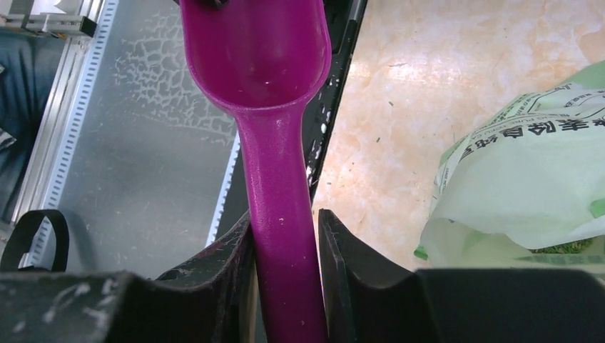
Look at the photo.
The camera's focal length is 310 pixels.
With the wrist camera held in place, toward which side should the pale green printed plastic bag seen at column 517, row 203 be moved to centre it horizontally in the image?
left
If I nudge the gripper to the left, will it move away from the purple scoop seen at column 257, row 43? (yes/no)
no
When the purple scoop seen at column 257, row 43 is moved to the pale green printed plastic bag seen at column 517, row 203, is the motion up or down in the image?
down
